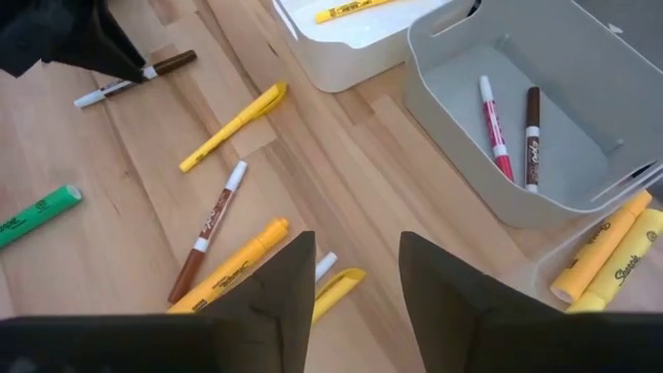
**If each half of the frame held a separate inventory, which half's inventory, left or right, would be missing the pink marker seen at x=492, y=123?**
left

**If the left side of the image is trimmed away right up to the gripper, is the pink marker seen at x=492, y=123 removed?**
no

